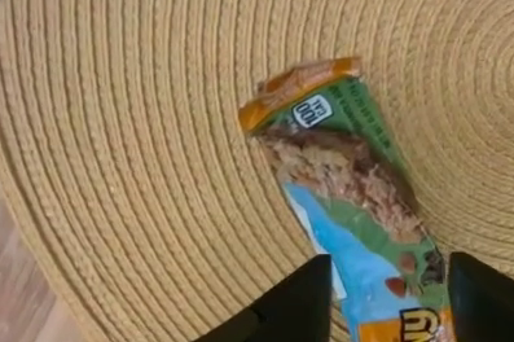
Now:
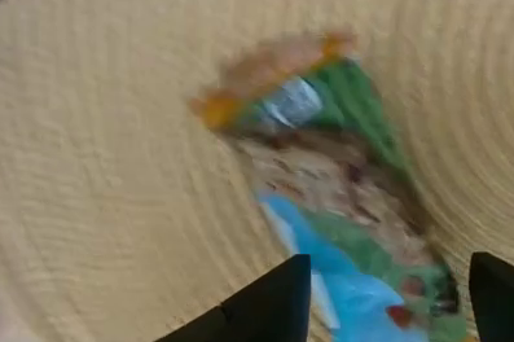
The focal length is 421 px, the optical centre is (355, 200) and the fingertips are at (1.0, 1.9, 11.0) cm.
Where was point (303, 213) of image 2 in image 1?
[318, 199]
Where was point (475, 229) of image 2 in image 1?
[448, 211]
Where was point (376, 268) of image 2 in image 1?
[376, 246]
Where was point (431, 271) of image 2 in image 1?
[422, 248]
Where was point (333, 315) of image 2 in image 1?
[341, 287]
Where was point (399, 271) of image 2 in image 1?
[395, 248]
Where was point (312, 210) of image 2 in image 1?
[326, 197]
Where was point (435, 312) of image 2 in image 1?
[425, 282]
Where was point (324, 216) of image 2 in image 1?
[335, 202]
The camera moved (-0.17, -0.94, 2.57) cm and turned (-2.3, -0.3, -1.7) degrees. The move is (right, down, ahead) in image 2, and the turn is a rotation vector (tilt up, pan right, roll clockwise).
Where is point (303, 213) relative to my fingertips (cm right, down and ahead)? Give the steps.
In image 1: (318, 199)
Lens distortion: small
Without the rotation = (318, 199) rotated by (2.3, 0.3, 1.7) degrees = (320, 181)
Shift in y = 181 - 213 = -32 px
Pixels from centre = 181 - 200 = -19 px
Depth = (focal length · move down - pixels from centre · move ahead) / shift = (421 · (-0.94) - (-19) · 2.57) / (-32) = (-395.74 - (-48.83)) / (-32) = -346.91 / (-32) = 10.8 cm
Right of the camera = (x - centre x) · depth / focal length = (303 - 355) · 10.8 / 421 = -1.3 cm
Down from the camera = (y - centre y) · depth / focal length = (213 - 200) · 10.8 / 421 = 0.3 cm
From the fingertips = (right, down, depth) - fingertips = (-1.3, 0.3, 10.8) - (1.0, 1.9, 11.0) = (-2.3, -1.6, -0.2) cm
Between the fingers? maybe
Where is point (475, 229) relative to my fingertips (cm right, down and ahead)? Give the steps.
In image 1: (448, 211)
Lens distortion: small
Without the rotation = (448, 211) rotated by (2.3, 0.3, 1.7) degrees = (450, 197)
Shift in y = 197 - 229 = -32 px
Pixels from centre = 197 - 200 = -3 px
Depth = (focal length · move down - pixels from centre · move ahead) / shift = (421 · (-0.94) - (-3) · 2.57) / (-32) = (-395.74 - (-7.71)) / (-32) = -388.03 / (-32) = 12.1 cm
Right of the camera = (x - centre x) · depth / focal length = (475 - 355) · 12.1 / 421 = 3.4 cm
Down from the camera = (y - centre y) · depth / focal length = (229 - 200) · 12.1 / 421 = 0.8 cm
From the fingertips = (right, down, depth) - fingertips = (3.4, 0.8, 12.1) - (1.0, 1.9, 11.0) = (2.4, -1.1, 1.1) cm
Between the fingers? maybe
